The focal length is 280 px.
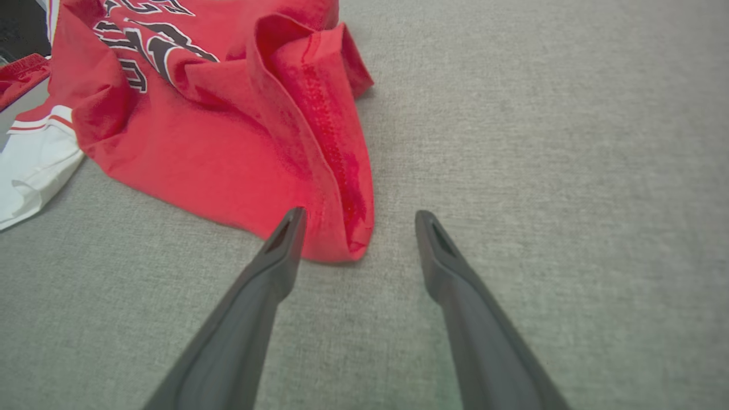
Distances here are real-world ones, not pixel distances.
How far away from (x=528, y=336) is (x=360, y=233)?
68 millimetres

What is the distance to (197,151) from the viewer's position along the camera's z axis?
16.2cm

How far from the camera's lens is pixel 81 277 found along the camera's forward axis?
0.139 m

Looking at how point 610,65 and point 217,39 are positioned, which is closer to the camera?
point 610,65

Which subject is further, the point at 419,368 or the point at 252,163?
the point at 252,163

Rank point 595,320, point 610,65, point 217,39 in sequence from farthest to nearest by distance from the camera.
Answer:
point 217,39
point 610,65
point 595,320

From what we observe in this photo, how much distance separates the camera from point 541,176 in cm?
11.5

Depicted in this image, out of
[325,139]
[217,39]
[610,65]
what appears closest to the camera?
[325,139]

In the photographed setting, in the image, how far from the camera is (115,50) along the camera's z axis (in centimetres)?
21.1

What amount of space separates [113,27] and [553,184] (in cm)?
32.6

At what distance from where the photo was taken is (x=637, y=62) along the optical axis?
0.143 metres

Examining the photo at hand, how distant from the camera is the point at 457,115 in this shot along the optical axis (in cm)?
14.2

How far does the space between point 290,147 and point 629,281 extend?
0.141 m

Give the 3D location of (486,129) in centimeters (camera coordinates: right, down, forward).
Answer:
(6.0, -3.5, 13.4)

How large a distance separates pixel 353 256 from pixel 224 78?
12.2cm

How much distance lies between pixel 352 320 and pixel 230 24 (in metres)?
0.267

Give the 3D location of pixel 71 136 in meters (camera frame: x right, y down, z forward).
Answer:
(-0.209, -0.047, 0.190)

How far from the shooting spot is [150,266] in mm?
133

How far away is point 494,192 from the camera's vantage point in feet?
0.381

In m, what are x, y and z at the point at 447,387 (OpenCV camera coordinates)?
(0.027, 0.058, 0.086)

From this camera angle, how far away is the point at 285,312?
10.8 cm

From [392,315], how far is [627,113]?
14.2cm

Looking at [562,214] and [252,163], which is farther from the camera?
[252,163]
